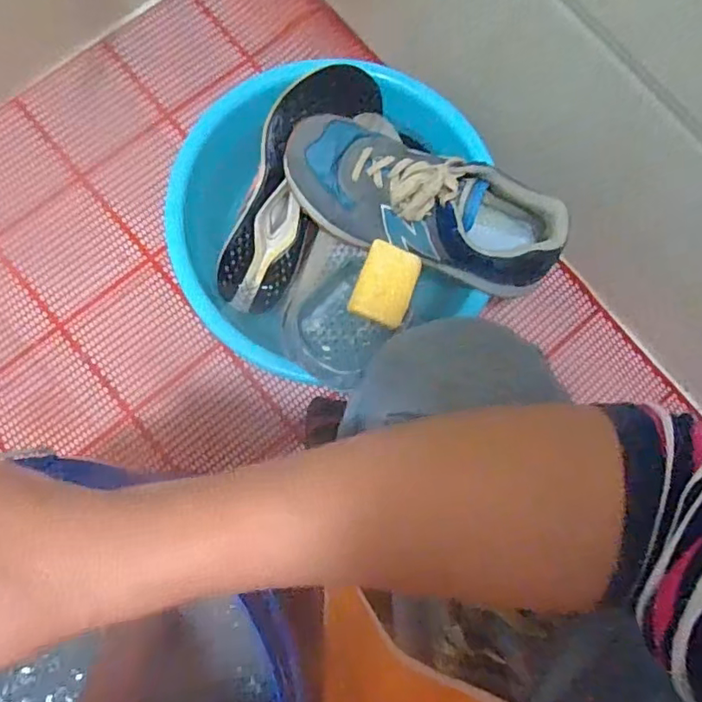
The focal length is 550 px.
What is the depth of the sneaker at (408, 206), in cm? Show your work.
Opposite edges: (283, 155), (561, 255)
Physical span across the view ≈ 27.2 cm
Span in the image = √((561 − 283)² + (255 − 155)²) = 295 px
Depth = focal length × physical span / span in the image = 550 × 27.2 / 295 = 50.7 cm
